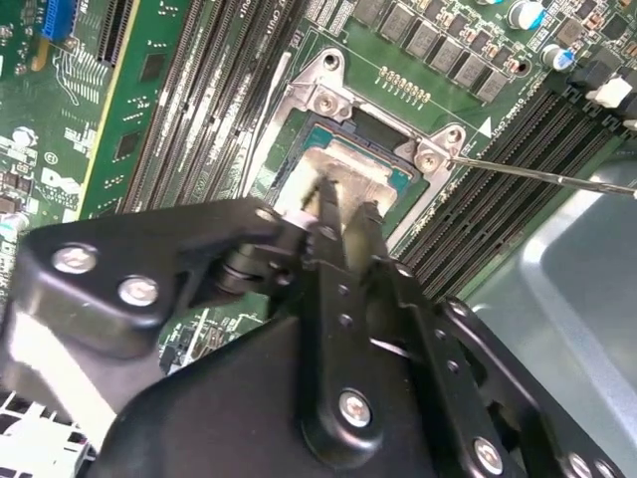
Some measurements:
What's the depth of point (241, 418) in this frame?
=> 59mm
What's the depth of point (190, 380) in this frame?
=> 61mm
What's the depth of point (350, 34) in this frame?
=> 135mm
What's the depth of point (145, 167) in this frame?
=> 160mm
What's the depth of point (201, 106) in this frame?
=> 148mm
What's the depth of point (151, 86) in this frame?
=> 132mm
Find the depth of point (453, 110).
=> 149mm
